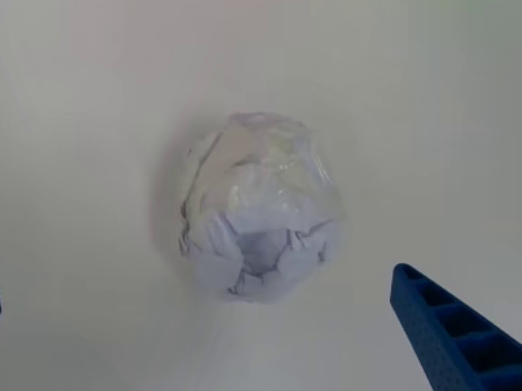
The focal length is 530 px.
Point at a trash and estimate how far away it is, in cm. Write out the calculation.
Location: (261, 209)
Opposite edges: (260, 113), (260, 301)
Span in pixels = 301 - 113 = 188 px
True span ~ 7.8 cm
Depth = focal length * true span / span in pixels = 530 * 7.8 / 188 = 22.0 cm
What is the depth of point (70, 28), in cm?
29.1
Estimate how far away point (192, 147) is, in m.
0.25
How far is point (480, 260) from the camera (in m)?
0.28
